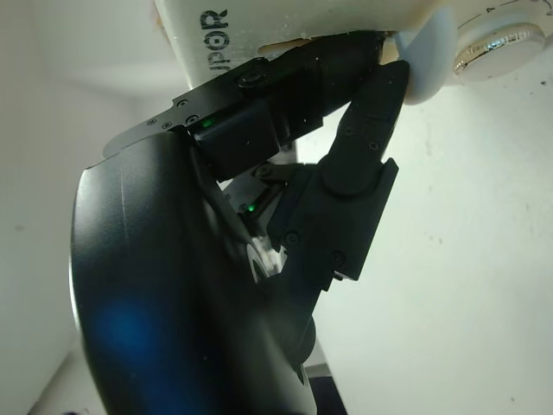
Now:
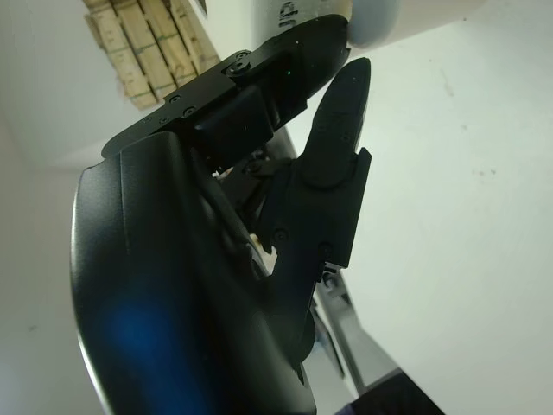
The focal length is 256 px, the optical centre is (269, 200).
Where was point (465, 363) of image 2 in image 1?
out of view
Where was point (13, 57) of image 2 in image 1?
out of view
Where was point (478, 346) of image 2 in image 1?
out of view
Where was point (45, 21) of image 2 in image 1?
out of view
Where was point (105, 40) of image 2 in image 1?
out of view
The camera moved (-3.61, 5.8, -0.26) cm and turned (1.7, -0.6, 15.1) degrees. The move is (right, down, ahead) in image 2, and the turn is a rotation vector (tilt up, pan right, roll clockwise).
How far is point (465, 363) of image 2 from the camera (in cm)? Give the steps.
Same point in image 1: out of view, so can't triangulate
Depth by eye ~ 34.7 cm
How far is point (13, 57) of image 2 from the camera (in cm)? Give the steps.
Same point in image 1: out of view, so can't triangulate
Depth by eye ~ 203.1 cm
